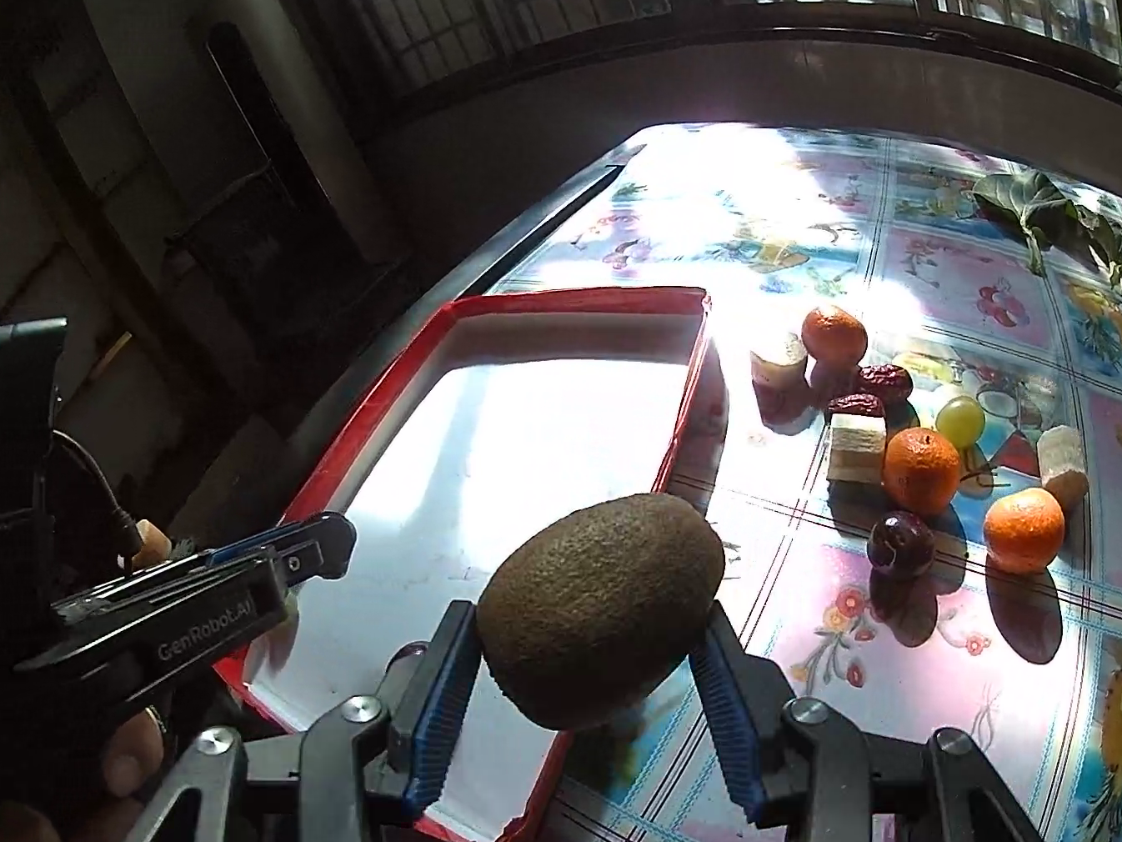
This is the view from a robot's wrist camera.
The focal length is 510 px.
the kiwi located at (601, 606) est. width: 6 centimeters.
